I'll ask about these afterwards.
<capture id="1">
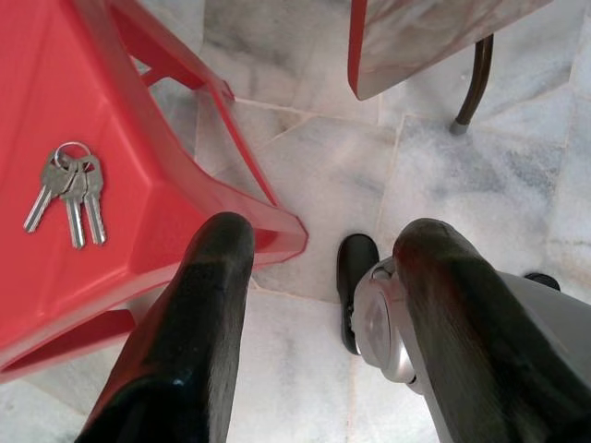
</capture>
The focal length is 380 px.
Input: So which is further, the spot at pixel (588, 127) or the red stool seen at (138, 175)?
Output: the spot at pixel (588, 127)
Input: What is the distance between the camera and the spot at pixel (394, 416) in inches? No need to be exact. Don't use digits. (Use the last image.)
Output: twenty-four inches
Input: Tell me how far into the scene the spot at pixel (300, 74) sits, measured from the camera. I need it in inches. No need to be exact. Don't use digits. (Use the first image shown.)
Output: twenty-five inches
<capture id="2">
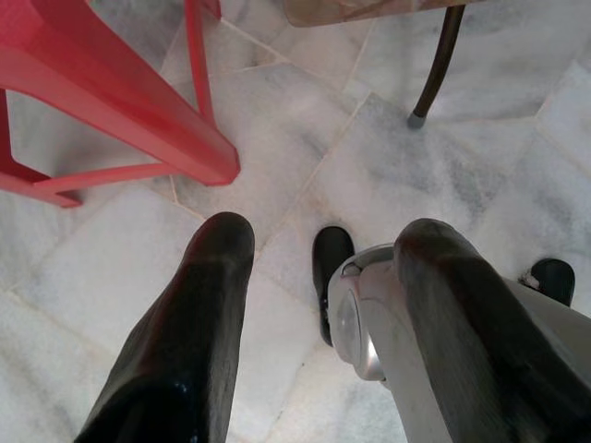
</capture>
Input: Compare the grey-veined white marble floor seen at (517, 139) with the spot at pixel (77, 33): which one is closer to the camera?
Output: the spot at pixel (77, 33)
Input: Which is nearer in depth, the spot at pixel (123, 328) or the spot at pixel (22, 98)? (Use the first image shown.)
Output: the spot at pixel (22, 98)
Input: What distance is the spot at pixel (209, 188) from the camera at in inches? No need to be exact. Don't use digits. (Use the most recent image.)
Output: twenty-six inches
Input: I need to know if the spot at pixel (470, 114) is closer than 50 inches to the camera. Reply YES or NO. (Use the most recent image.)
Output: YES
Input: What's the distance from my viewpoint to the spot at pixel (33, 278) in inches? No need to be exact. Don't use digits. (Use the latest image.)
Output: twenty-six inches
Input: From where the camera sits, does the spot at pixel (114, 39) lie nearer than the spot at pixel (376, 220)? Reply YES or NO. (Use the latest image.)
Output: YES
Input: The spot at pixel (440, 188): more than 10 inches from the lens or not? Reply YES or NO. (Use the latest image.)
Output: YES
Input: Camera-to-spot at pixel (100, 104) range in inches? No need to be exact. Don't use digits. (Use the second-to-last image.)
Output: eight inches
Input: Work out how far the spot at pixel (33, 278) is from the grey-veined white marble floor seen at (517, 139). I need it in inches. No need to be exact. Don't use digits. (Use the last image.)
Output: thirty-five inches
